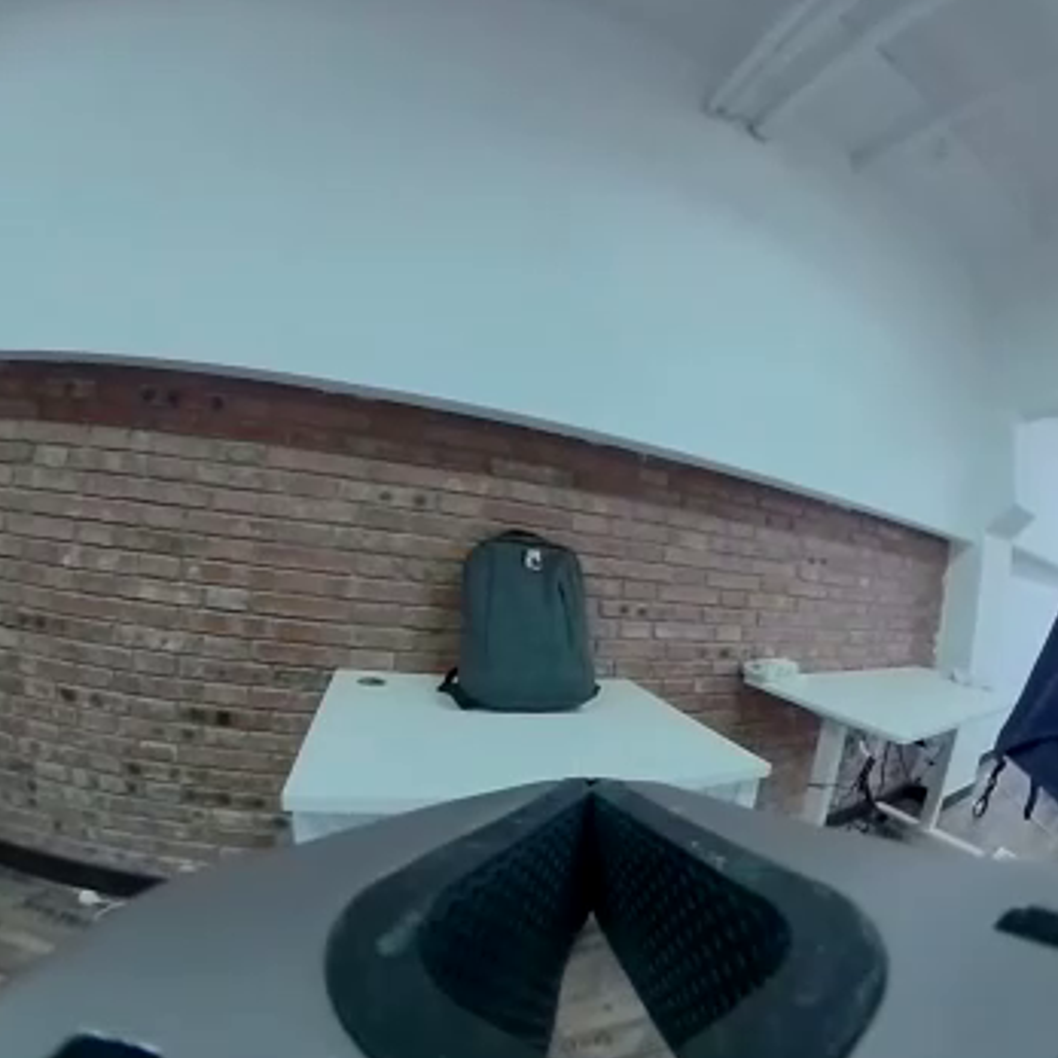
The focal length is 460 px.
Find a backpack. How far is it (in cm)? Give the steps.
Location: (525, 623)
Opposite edges: (465, 616), (586, 627)
Size in pixels = sqrt((586 - 465)^2 + (627 - 616)^2) = 121 px
True size ≈ 26.7 cm
Distance from the camera = focal length * true size / size in pixels = 460 * 26.7 / 121 = 101.5 cm
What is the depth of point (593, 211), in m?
1.055
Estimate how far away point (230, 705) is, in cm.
93.9
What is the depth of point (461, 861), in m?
0.069
